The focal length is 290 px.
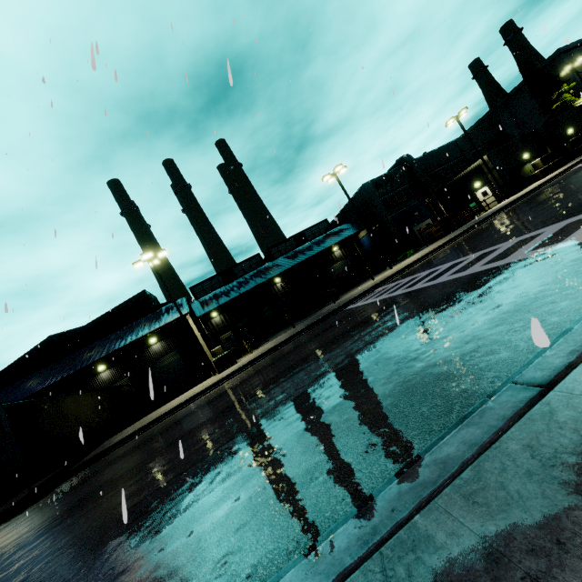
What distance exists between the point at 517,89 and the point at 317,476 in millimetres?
75052

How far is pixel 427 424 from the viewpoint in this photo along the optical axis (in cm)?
308

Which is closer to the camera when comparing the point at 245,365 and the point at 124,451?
the point at 124,451

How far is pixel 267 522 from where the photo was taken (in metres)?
2.99

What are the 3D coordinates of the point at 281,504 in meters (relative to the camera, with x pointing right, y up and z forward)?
(-0.10, -2.31, 3.16)

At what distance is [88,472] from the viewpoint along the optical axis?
41.2 feet

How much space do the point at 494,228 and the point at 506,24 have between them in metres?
69.6

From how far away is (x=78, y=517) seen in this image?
22.6 ft

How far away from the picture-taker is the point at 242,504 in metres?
3.58

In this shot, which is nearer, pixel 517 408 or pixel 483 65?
pixel 517 408

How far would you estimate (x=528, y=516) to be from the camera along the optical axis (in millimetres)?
1486

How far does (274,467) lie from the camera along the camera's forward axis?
4.00 meters

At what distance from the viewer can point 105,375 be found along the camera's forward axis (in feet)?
90.1

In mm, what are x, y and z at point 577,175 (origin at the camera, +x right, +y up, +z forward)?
(17084, 6850, 17328)

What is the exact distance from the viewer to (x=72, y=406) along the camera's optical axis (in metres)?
17.7

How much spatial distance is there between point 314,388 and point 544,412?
15.3ft

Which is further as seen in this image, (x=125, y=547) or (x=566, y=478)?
(x=125, y=547)

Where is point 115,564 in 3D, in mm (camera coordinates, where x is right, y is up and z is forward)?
(-2335, -3644, 3881)

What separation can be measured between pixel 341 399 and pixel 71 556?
5.29 meters

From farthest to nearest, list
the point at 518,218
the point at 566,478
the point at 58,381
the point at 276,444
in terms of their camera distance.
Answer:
1. the point at 58,381
2. the point at 518,218
3. the point at 276,444
4. the point at 566,478

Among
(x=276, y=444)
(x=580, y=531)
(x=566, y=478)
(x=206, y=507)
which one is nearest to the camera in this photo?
(x=580, y=531)

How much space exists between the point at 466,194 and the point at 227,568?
3919 cm

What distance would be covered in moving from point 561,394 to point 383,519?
157 centimetres
